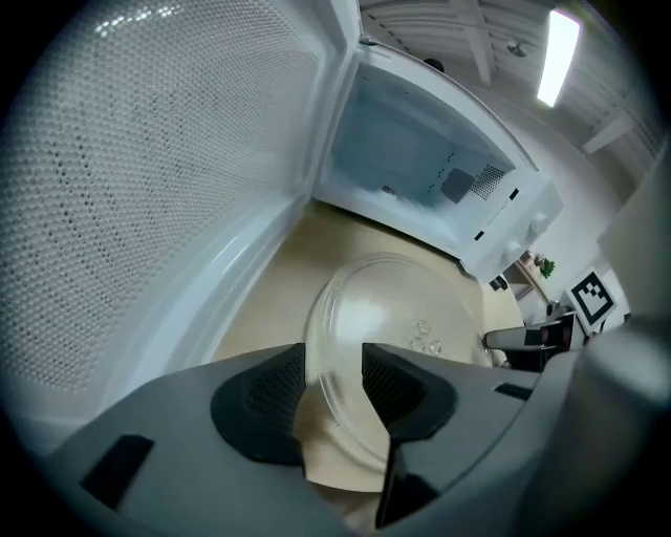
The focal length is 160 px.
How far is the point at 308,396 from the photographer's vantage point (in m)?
0.099

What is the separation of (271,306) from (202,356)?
0.223 ft

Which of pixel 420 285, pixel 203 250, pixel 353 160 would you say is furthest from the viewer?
pixel 353 160

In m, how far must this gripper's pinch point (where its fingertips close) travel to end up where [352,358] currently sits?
0.030

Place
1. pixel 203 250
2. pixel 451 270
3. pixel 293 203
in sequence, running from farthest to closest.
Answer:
pixel 451 270, pixel 293 203, pixel 203 250

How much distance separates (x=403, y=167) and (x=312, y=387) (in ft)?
1.663

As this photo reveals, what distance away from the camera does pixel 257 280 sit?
0.474 feet

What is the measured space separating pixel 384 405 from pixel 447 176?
0.487 meters

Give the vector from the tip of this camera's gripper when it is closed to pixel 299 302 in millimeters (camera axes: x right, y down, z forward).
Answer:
(-43, -21, 37)

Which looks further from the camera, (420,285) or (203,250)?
(420,285)

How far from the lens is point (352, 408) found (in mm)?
100

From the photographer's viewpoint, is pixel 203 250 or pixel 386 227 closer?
pixel 203 250

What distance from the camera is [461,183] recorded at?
10.91 inches

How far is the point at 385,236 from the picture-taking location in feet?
0.908

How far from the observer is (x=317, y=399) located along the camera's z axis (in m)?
0.099

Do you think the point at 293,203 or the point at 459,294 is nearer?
the point at 293,203

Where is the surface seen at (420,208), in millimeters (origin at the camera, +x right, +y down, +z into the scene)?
(203, -147, 343)

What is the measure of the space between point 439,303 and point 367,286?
0.123m

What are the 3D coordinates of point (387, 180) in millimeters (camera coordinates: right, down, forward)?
(129, -224, 363)

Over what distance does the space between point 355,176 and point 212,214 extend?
34.2cm

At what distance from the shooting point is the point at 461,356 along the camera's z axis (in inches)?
6.31

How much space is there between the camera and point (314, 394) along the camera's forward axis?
0.330 ft

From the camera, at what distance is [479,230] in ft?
0.776

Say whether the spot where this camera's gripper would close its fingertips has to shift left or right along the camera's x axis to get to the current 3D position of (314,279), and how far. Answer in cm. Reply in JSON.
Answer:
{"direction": "left", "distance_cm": 3.2}

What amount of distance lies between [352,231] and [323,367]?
201 millimetres

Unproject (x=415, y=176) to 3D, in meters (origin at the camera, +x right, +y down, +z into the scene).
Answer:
(0.225, -0.263, 0.388)

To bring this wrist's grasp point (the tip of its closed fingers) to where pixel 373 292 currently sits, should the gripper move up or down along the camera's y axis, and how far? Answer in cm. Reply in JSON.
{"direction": "up", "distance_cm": 2.6}
